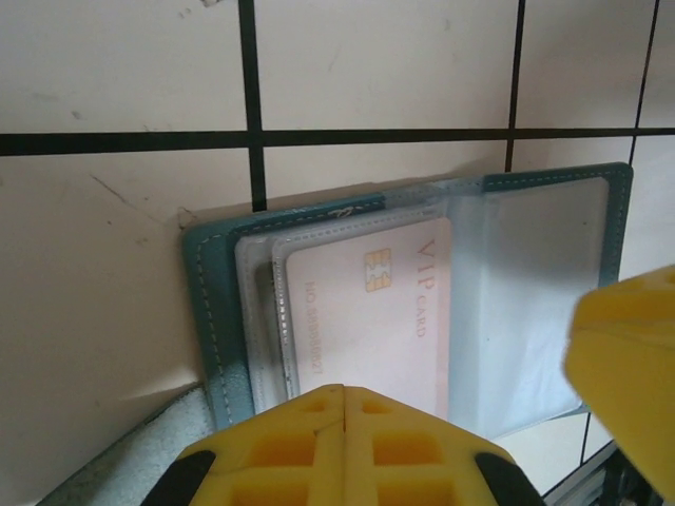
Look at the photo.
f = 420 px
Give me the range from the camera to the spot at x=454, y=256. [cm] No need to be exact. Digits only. 13
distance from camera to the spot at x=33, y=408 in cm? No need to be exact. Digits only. 9
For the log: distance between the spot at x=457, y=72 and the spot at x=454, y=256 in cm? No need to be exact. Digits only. 6
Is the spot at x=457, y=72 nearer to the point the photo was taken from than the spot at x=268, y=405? No
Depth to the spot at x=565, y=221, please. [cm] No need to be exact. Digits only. 15
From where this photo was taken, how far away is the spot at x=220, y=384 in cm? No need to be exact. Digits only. 10
